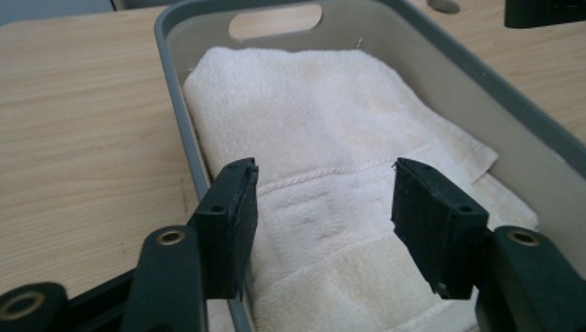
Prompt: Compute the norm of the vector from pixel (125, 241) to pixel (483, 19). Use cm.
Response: Straight line: 50.5 centimeters.

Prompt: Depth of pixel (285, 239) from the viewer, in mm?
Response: 146 millimeters from the camera.

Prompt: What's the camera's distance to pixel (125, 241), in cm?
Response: 20.7 centimeters from the camera.

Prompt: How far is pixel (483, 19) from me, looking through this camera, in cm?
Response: Around 42.6 centimeters.

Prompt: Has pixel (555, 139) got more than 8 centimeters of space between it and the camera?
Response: yes

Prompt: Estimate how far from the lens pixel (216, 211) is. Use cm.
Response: It's roughly 7.3 centimeters from the lens.

